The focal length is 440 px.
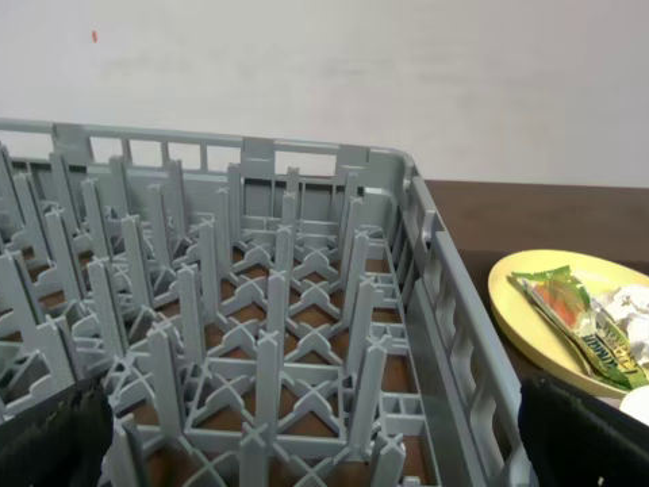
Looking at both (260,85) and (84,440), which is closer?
(84,440)

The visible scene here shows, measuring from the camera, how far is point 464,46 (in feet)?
1.81

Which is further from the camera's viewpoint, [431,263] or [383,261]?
[383,261]

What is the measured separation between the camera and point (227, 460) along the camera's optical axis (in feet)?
0.76

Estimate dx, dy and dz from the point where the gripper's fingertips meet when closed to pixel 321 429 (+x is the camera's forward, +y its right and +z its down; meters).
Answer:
(0.168, 0.002, 0.078)

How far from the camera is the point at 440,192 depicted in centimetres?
60.5

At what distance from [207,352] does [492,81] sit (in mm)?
497

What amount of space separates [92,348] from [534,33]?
0.60m

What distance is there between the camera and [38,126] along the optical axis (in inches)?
16.51

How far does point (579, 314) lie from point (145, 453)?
348 millimetres

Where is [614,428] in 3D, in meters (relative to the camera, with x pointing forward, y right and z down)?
(0.071, 0.047, 0.030)

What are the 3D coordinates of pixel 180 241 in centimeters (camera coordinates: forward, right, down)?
(42.4, -14.1, -0.2)

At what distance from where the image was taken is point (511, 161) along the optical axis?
642 millimetres

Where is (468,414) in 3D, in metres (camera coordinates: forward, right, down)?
(0.220, 0.072, 0.085)

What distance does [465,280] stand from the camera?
25.4 cm

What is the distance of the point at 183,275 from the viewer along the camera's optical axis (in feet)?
0.83

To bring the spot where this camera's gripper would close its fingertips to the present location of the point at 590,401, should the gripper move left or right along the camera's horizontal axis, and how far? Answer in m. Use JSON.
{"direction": "right", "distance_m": 0.052}

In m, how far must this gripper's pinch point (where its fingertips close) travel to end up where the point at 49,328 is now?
0.17

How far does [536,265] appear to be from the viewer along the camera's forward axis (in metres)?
0.43

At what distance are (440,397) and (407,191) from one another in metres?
0.20

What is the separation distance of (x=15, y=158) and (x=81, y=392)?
43.3 centimetres

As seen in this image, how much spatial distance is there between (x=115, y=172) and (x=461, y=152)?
0.45 meters

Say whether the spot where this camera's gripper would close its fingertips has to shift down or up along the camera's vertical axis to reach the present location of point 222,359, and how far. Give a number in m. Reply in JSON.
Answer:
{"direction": "down", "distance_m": 0.044}

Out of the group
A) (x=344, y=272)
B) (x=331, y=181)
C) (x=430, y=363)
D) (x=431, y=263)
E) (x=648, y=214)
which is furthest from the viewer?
(x=648, y=214)

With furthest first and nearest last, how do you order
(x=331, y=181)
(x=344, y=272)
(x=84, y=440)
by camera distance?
1. (x=331, y=181)
2. (x=344, y=272)
3. (x=84, y=440)

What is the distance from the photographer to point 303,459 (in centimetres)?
25.1

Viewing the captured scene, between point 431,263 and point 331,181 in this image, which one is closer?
point 431,263
